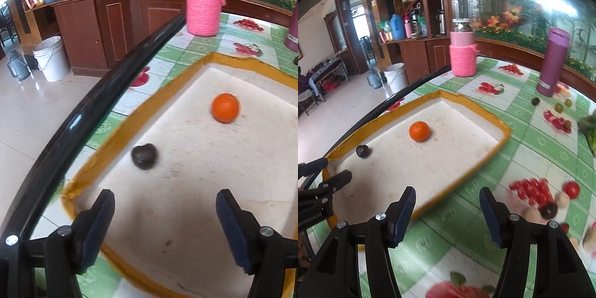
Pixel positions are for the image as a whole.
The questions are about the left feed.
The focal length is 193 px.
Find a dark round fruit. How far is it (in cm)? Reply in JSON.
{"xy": [144, 156], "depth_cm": 18.0}
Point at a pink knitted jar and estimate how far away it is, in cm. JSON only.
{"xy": [204, 9], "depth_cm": 33.0}
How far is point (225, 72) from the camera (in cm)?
29.0
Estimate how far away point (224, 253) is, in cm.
14.0
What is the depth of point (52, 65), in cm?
144.1
